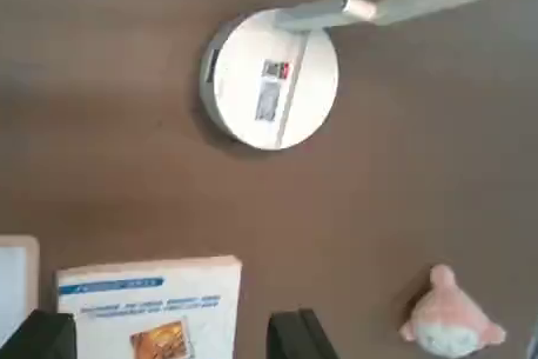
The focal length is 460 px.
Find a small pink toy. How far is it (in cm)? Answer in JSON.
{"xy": [451, 320], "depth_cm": 49.7}
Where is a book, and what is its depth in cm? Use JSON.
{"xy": [153, 343], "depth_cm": 43.1}
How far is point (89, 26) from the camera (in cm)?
35.6
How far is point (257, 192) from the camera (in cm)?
44.3
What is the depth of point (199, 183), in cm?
42.0
